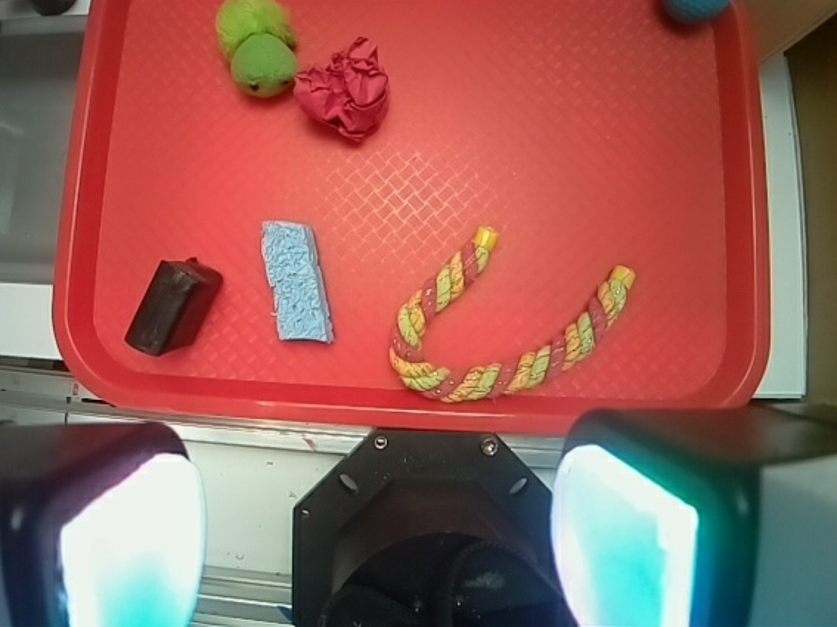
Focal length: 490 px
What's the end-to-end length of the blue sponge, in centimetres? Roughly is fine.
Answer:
It's about 7 cm long.
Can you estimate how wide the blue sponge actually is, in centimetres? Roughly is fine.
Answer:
I'd say 3 cm.
